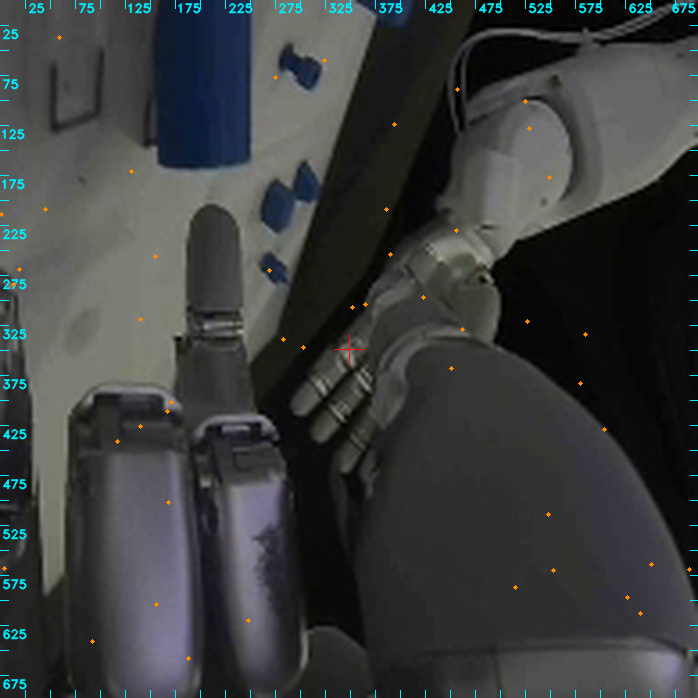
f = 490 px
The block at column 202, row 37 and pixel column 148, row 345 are 0.158 m apart.
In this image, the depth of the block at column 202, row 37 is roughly 0.131 m.
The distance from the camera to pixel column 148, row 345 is 0.252 m.
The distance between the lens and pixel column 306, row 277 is 0.497 m.
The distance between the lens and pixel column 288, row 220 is 0.300 m.
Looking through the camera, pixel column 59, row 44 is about 0.107 m away.
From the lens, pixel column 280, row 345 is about 0.549 m away.
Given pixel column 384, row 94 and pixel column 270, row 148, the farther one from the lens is pixel column 384, row 94.
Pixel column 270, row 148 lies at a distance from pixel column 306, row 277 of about 0.229 m.
